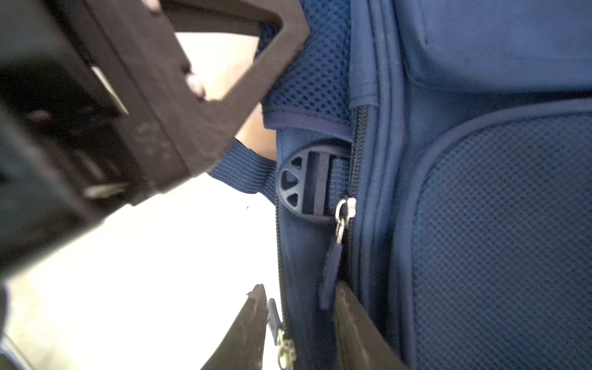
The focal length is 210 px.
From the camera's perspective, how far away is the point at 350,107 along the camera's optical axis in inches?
3.73

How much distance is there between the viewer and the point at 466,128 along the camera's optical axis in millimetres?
83

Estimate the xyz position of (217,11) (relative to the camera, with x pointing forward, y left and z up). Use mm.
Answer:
(79, 30, 61)

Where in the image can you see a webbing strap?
(244,173)

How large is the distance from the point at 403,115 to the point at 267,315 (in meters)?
0.10

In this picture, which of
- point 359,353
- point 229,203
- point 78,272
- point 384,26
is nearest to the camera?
point 359,353

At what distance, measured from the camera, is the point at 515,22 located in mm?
80

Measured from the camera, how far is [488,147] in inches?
3.22

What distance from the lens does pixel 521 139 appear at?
80mm

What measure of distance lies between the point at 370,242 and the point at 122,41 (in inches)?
3.94

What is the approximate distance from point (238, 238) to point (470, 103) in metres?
0.15

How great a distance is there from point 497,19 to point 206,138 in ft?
0.38

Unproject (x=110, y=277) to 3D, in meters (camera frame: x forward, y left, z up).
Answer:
(0.180, 0.161, -0.076)

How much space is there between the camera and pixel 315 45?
0.316 ft

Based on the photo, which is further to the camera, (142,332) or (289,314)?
(142,332)

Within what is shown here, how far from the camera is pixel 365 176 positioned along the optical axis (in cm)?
8.9

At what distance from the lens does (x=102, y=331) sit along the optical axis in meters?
0.18

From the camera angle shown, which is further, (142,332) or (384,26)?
(142,332)

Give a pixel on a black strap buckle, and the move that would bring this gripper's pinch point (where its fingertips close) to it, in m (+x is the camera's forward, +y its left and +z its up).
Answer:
(301,185), offset (0.004, -0.002, 0.050)
